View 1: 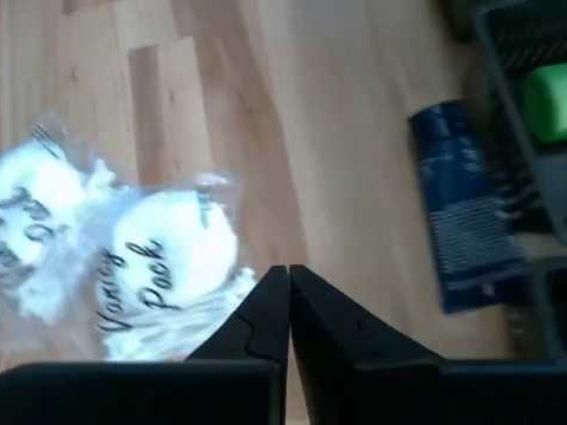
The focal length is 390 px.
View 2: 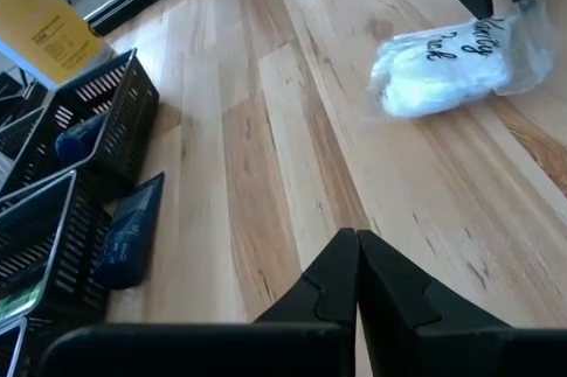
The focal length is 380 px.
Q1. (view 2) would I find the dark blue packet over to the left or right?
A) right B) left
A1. B

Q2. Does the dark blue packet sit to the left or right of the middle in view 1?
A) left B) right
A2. B

